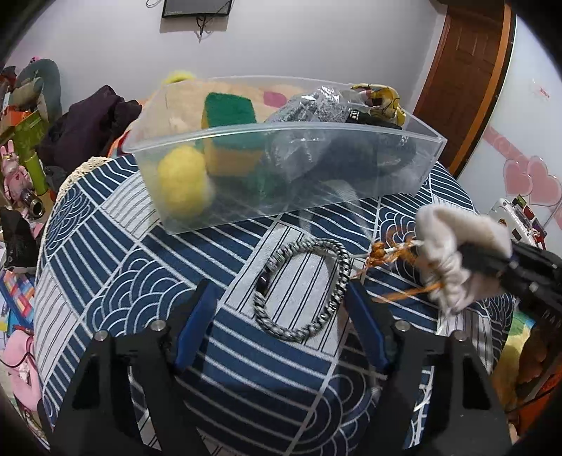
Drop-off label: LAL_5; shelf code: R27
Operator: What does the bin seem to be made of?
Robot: It seems to be made of clear plastic.
Operator: Find the distance between the yellow ball @ (x=181, y=182) and the camera. No need to be exact.
Robot: around 108 mm
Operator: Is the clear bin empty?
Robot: No, the clear bin has several items in it.
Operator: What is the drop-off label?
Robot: LAL_5
Operator: Determine whether the green-and-yellow sponge @ (x=229, y=110) is positioned at a distance of less than 200 mm from the camera.
Robot: yes
Operator: What's the depth to the blue-and-white patterned cloth @ (x=140, y=274)? No need to be exact.
Robot: around 116 mm
Operator: How far is the spot at (x=281, y=108) from where the picture was taken? No need to be exact.
Robot: around 151 mm
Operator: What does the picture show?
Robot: A gripper holds a whitish soft item with orange strands over a dark, white-patterned surface, with a braided ring and a bin of assorted items nearby.
